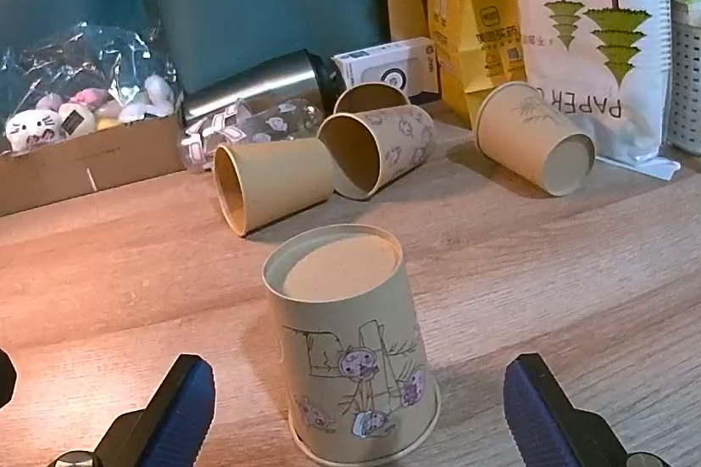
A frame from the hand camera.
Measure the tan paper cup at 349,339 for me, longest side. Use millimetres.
Looks like 103 millimetres.

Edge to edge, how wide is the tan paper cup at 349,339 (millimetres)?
It's about 54 millimetres across.

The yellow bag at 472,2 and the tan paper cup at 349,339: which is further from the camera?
The yellow bag is further away.

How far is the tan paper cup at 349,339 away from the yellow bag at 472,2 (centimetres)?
It comes to 41.1 centimetres.

